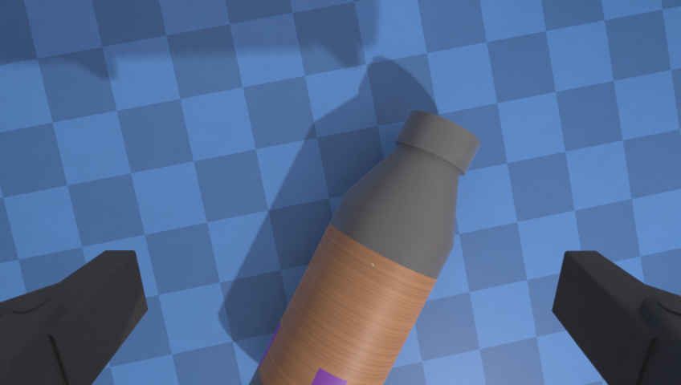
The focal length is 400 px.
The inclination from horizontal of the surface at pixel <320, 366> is 14°.
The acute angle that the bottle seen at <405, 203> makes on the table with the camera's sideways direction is 63°.
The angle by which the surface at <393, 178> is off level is 44°.
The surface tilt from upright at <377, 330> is 76°.
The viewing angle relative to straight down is 4°.
